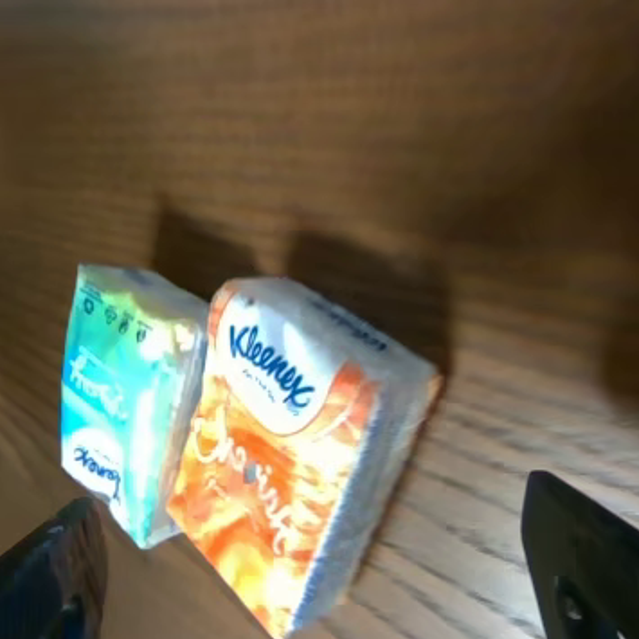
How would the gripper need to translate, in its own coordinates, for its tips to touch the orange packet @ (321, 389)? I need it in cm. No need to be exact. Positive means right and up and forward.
(0, 1, 4)
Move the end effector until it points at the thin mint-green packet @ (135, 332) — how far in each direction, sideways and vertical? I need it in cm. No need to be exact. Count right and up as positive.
(-5, 0)
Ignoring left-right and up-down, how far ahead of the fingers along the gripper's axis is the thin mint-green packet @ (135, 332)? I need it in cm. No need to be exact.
7
